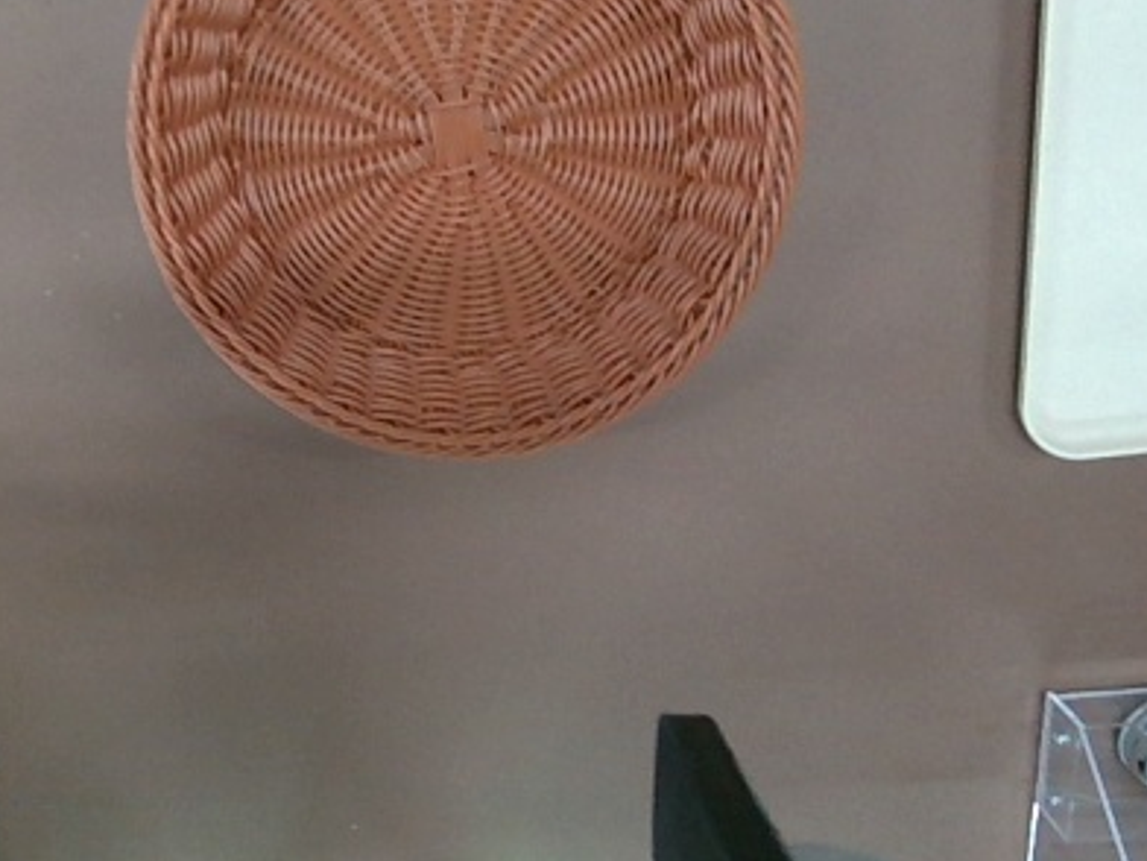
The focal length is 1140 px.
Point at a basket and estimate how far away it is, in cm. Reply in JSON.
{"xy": [469, 124], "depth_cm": 52.9}
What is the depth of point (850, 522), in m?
0.61
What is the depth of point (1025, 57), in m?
0.53
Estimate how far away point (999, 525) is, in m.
0.61
